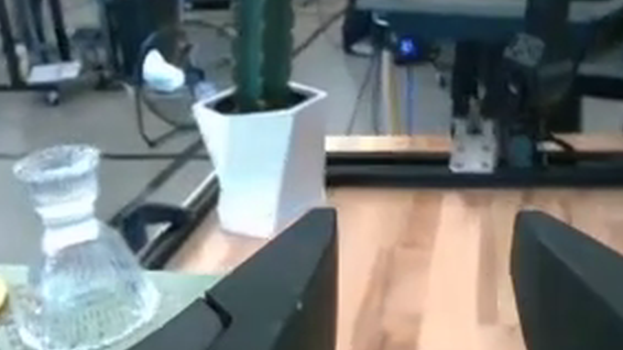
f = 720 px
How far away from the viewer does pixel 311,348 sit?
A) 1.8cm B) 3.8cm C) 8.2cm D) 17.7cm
C

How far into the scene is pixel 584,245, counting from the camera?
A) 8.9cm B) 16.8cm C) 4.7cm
A

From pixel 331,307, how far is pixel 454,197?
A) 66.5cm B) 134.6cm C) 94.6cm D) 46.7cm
A

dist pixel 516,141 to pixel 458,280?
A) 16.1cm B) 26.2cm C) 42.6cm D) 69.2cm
B

